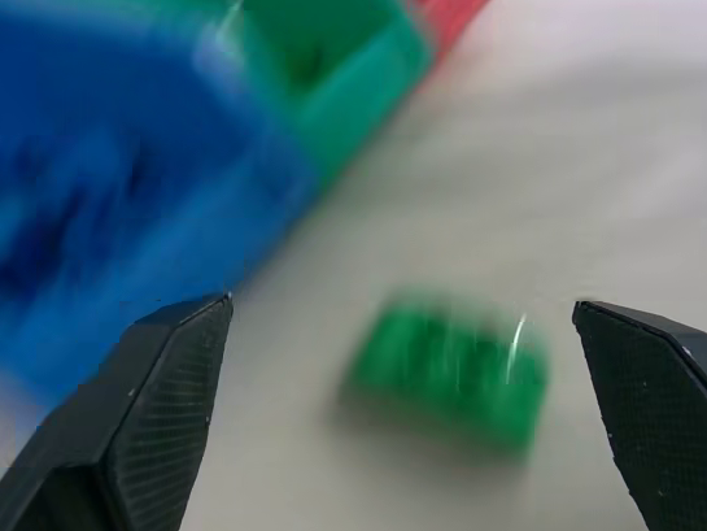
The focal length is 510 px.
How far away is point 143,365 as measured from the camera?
68 millimetres

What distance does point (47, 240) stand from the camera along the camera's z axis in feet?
0.681

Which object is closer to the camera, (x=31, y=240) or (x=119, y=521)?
(x=119, y=521)

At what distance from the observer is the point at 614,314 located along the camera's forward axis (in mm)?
88

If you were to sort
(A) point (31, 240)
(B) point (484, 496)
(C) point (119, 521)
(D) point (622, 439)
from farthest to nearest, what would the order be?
1. (A) point (31, 240)
2. (B) point (484, 496)
3. (D) point (622, 439)
4. (C) point (119, 521)

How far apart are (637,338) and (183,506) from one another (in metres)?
0.075

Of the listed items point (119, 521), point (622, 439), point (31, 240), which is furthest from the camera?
point (31, 240)

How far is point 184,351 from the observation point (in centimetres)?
7.7

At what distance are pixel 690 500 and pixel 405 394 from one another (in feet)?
0.308

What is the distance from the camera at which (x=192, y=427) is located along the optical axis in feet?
0.257

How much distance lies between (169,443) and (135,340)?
0.60 inches

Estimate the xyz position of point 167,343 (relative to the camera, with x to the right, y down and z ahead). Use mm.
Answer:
(-26, 11, 72)

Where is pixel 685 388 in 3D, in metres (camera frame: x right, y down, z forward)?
(0.045, 0.017, 0.067)

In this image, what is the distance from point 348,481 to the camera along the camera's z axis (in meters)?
0.140

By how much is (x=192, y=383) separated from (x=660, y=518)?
7.2 cm

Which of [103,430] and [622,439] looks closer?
[103,430]

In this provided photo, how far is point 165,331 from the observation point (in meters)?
0.075

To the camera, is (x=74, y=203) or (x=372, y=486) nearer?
(x=372, y=486)

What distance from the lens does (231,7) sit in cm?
28.8

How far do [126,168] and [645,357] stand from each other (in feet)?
0.744

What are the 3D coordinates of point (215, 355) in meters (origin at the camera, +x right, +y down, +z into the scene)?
(-0.024, 0.016, 0.091)

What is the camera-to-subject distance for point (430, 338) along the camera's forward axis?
160mm
